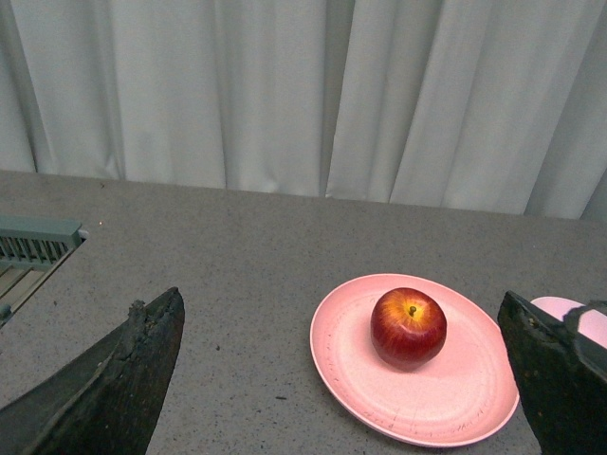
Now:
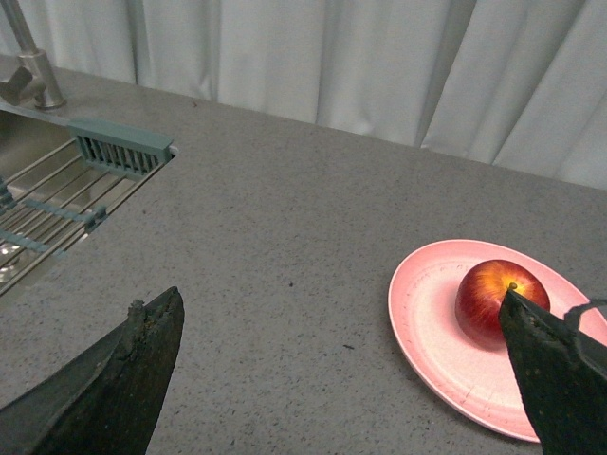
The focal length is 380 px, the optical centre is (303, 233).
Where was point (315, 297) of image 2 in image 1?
[243, 355]
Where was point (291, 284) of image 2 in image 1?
[218, 348]
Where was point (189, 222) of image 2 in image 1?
[106, 305]
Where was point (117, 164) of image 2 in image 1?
[21, 257]
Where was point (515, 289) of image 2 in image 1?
[416, 311]
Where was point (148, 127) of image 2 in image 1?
[53, 214]
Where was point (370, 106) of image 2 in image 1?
[273, 166]
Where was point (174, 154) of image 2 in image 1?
[84, 238]
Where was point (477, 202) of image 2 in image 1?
[380, 238]
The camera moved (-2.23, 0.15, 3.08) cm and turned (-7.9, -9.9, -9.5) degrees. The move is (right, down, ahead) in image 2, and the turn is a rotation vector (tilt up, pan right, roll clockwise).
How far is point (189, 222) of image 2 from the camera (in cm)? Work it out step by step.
In image 1: (106, 305)
Lens distortion: small
With the camera's turn undone = (106, 305) rotated by (7.9, 9.9, 9.5) degrees = (180, 223)
Disparity in x = 180 - 189 = -9 px, too small to triangulate
Depth ~ 49.1 cm
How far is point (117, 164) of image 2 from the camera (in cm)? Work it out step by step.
In image 1: (21, 257)
Lens distortion: small
With the camera's turn undone = (21, 257) rotated by (7.9, 9.9, 9.5) degrees = (114, 167)
Disparity in x = 114 - 117 = -3 px, too small to triangulate
Depth ~ 66.8 cm
